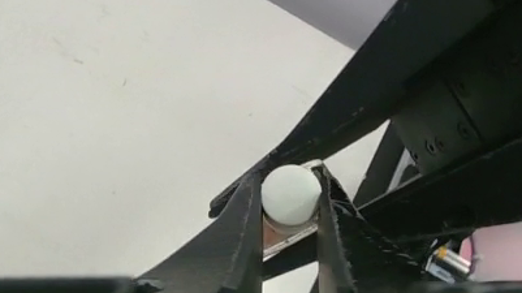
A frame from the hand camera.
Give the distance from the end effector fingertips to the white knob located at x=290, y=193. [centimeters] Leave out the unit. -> 1.3
